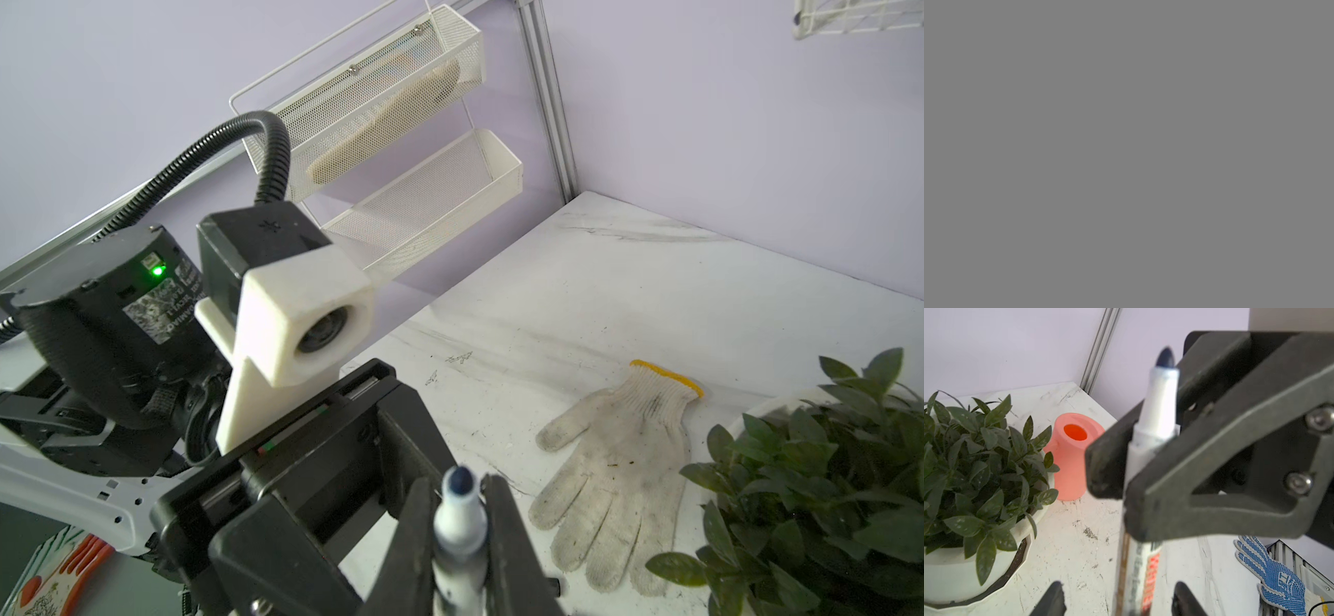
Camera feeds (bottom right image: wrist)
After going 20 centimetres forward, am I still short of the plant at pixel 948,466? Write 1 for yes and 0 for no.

0

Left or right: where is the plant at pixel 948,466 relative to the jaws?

left

